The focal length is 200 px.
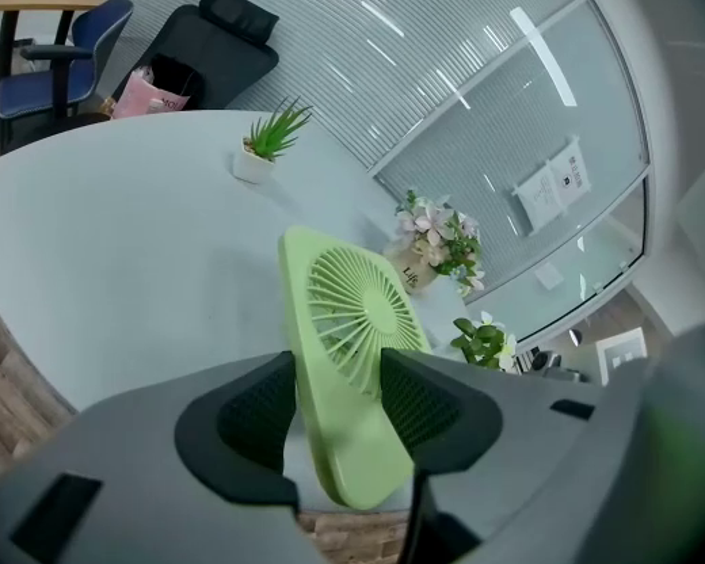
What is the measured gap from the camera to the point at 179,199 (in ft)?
0.51

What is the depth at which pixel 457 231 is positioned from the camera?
319mm

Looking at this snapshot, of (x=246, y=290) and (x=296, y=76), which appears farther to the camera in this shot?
(x=296, y=76)

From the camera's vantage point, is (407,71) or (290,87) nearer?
(407,71)

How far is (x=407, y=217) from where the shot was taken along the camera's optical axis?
356mm

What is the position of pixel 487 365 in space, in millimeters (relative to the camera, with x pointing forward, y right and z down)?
(267, 196, 125)

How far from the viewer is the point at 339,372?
99mm

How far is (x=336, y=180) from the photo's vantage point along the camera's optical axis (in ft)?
1.63

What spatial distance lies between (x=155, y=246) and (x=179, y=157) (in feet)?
0.45

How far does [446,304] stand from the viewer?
62.9 centimetres

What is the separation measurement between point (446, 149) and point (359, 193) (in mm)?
544

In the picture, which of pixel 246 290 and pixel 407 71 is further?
pixel 407 71

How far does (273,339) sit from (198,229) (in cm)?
12.8

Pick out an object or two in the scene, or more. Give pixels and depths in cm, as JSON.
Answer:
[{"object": "fan", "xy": [353, 319], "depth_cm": 11.4}]

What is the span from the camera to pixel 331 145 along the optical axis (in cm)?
66.5

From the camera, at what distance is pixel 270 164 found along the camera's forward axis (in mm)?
230

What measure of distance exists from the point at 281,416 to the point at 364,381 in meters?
0.04

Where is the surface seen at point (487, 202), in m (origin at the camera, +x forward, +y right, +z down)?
(0.895, 0.693, -0.382)
